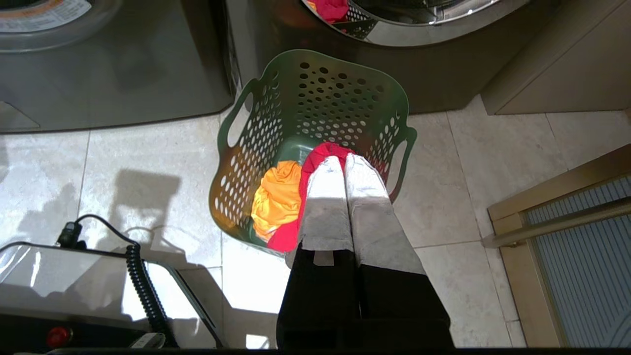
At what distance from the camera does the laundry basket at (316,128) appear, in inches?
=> The range from the camera to the laundry basket at (316,128) is 30.5in.
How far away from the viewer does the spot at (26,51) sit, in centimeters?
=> From the lens, the spot at (26,51) is about 56.6cm away.
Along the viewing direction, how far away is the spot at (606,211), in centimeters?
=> The camera is separated from the spot at (606,211) by 50.2cm.
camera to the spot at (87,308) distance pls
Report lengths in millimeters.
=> The spot at (87,308) is at a depth of 502mm.
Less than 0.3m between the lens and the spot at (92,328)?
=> No
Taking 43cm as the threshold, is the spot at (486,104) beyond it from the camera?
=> Yes
